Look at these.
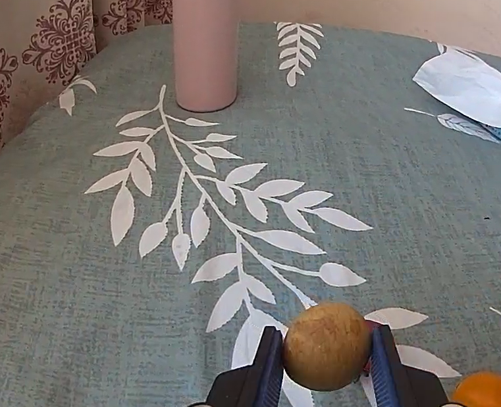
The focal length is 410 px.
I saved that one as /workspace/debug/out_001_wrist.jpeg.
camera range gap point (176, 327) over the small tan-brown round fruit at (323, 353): 0.11 metres
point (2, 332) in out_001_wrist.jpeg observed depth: 0.19 metres
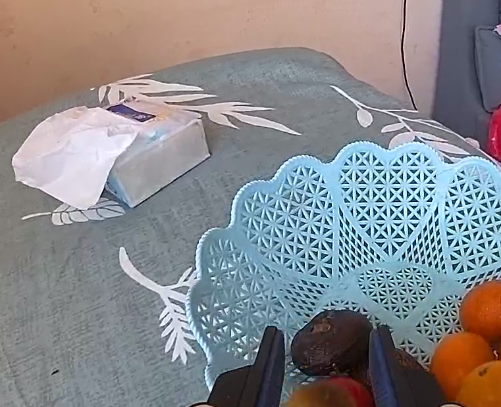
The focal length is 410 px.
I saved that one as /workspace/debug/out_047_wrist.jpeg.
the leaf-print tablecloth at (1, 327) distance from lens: 0.24 metres
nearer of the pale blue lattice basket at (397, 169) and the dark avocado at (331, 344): the dark avocado
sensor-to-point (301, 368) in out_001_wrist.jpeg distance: 0.11 metres
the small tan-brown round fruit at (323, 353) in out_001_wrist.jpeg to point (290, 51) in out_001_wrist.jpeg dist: 0.46 metres
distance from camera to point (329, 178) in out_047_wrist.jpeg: 0.25 metres
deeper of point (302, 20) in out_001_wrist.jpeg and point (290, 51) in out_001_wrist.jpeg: point (302, 20) in out_001_wrist.jpeg
